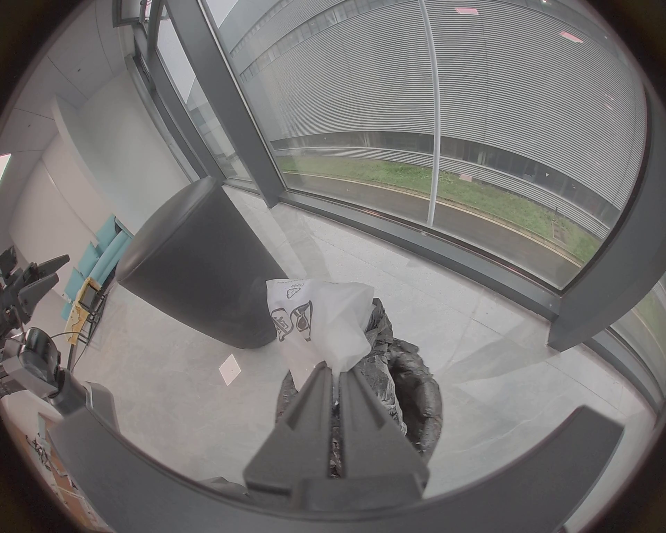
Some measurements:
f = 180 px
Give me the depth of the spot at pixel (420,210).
55.7 centimetres
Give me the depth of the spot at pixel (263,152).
84.4 centimetres
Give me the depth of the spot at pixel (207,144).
145.7 centimetres
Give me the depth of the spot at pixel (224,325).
37.6 centimetres
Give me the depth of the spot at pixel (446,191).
44.3 centimetres
